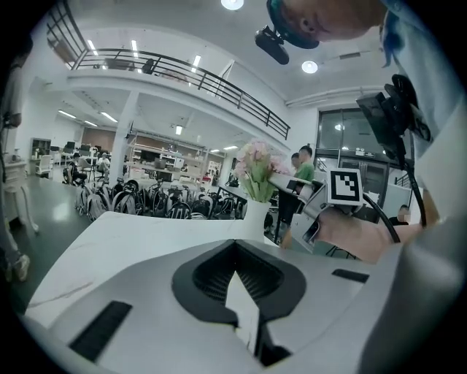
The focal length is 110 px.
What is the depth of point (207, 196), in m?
2.260
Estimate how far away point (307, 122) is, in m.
3.493
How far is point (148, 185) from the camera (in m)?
2.047
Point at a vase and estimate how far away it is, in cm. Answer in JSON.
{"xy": [257, 210], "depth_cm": 25.6}
